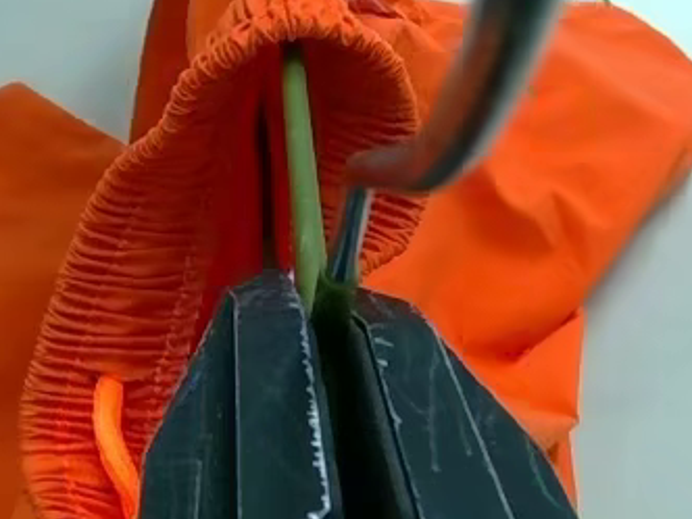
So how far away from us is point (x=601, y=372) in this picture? 0.287 m
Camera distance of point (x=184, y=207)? 0.128 m
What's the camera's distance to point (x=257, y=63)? 0.116 m
